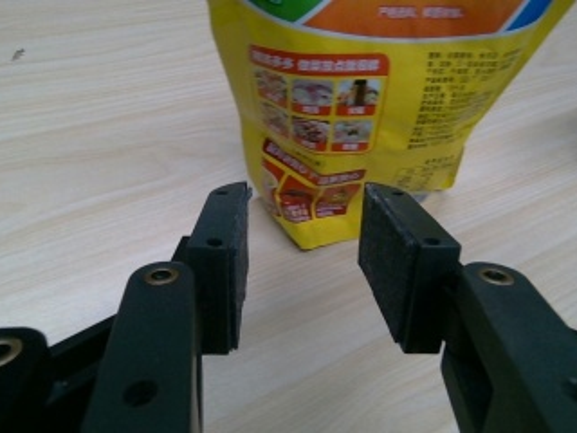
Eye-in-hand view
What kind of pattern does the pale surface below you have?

A light wood grain

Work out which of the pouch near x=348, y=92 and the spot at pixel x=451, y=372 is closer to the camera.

spot at pixel x=451, y=372

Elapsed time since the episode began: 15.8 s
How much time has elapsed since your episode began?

15.8 s

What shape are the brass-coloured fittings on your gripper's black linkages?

Round, like small rings

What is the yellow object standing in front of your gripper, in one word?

Pouch

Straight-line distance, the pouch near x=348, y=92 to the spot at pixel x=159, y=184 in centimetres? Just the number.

11.9

